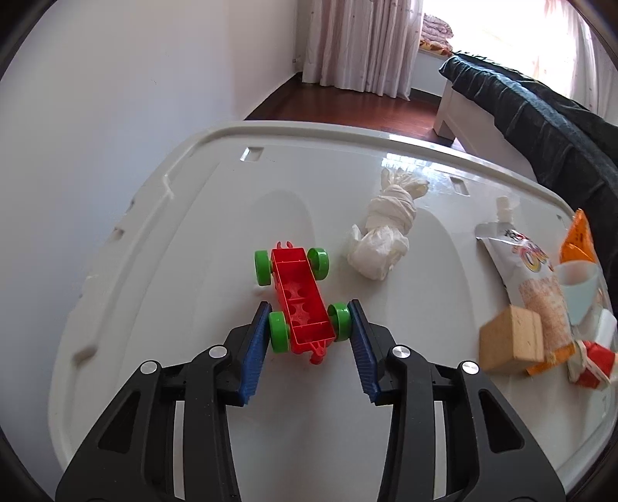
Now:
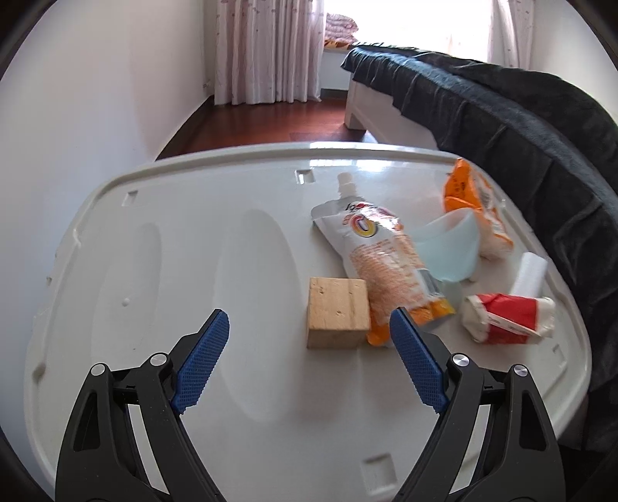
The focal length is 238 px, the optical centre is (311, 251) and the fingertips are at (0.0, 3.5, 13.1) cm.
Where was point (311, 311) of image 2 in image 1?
[513, 340]
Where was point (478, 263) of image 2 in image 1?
[587, 313]
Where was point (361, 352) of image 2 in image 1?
[512, 378]
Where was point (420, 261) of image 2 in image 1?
[566, 304]
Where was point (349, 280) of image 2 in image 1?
[532, 313]
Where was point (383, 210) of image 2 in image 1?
[537, 247]
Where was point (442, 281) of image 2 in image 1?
[572, 324]
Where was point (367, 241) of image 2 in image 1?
[534, 276]
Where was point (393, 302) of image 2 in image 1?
[553, 339]
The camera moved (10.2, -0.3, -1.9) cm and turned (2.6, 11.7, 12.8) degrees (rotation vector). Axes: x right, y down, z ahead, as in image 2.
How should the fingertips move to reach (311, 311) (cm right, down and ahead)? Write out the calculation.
Same point in image 1: (513, 340)
Lens distortion: too large to triangulate
Depth ~ 12.8 cm
Right of the camera = (x - centre x) * depth / focal length = (311 - 311) * 12.8 / 238 = 0.0 cm
Down from the camera = (y - centre y) * depth / focal length = (311 - 251) * 12.8 / 238 = 3.2 cm
From the fingertips = (right, down, depth) - fingertips = (0.0, 3.2, 12.8) - (0.0, 3.5, 13.1) = (0.0, -0.3, -0.3) cm
Between the fingers? yes
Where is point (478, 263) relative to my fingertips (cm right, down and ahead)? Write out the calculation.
Same point in image 1: (587, 313)
Lens distortion: too large to triangulate
Depth ~ 19.5 cm
Right of the camera ~ 16.7 cm
Down from the camera ~ 1.2 cm
From the fingertips = (right, down, depth) - fingertips = (16.7, 1.2, 19.5) - (0.0, 3.5, 13.1) = (16.7, -2.3, 6.4) cm
Between the fingers? no
